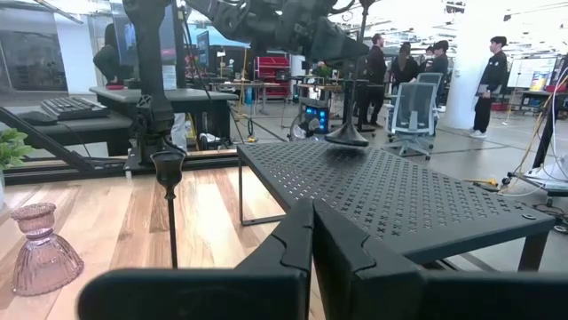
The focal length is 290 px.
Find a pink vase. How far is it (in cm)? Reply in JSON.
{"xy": [48, 268], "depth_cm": 33.5}
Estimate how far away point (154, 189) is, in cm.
60.5
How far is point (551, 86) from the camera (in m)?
2.496
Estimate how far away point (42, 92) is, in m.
4.088
